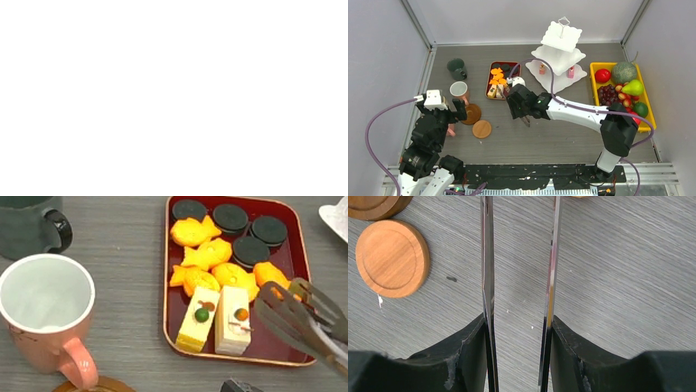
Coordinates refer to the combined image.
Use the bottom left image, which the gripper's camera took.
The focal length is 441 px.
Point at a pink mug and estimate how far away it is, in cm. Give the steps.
Pixel: (48, 319)
Edge pixels: (44, 253), (48, 371)
Size in pixels = sqrt((48 - 44)**2 + (371 - 253)**2) = 118 px
Actual size ~ 11.0 cm
Distance from the camera = focal length * actual size / size in pixels = 441 * 11.0 / 118 = 41.1 cm
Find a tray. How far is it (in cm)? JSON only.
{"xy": [266, 354], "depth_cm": 46.1}
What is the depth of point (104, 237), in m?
0.534
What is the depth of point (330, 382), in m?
0.450
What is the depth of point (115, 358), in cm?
44.9
